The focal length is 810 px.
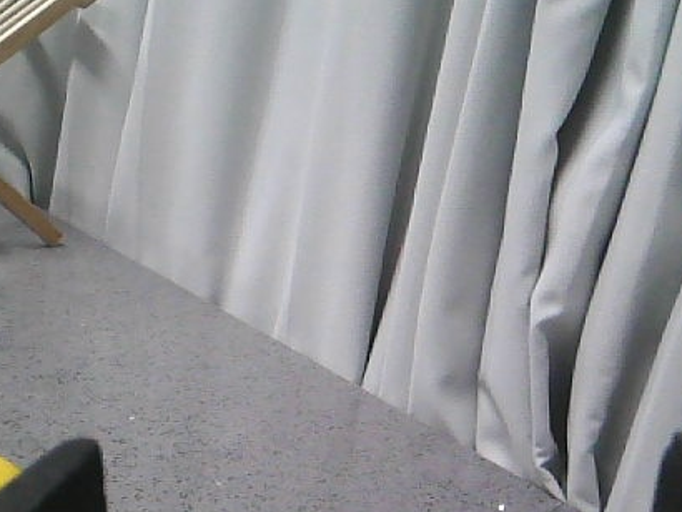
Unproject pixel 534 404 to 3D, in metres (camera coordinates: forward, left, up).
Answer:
(0.577, -0.139, -0.107)

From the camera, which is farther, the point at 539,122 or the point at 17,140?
the point at 17,140

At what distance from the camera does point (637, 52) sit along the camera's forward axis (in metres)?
0.509

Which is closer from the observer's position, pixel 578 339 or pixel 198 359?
pixel 578 339

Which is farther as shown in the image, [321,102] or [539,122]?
[321,102]

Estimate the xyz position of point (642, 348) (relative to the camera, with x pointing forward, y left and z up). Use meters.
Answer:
(0.536, -0.203, -0.062)

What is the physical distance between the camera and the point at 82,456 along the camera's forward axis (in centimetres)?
10.7

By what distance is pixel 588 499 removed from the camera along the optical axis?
1.872 ft

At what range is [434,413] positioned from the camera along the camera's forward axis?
65.1 centimetres

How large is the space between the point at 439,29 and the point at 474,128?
0.118 m

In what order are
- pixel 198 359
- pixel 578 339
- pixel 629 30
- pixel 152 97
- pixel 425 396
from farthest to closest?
pixel 152 97 → pixel 198 359 → pixel 425 396 → pixel 578 339 → pixel 629 30

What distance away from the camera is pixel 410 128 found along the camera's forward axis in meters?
0.679

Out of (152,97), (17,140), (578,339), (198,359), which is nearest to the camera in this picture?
(578,339)

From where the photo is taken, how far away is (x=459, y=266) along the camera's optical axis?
616mm

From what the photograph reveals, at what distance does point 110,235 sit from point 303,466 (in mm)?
456

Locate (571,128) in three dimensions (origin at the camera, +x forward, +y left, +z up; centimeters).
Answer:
(54.8, -15.7, 8.7)

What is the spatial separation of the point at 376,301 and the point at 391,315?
1.28 inches

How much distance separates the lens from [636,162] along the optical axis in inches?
20.36

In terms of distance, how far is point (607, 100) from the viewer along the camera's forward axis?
0.534 meters

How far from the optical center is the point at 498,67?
0.574m

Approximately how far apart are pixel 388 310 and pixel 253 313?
0.163 metres

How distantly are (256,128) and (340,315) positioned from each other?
21.1cm

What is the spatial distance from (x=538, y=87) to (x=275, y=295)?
33.7 cm
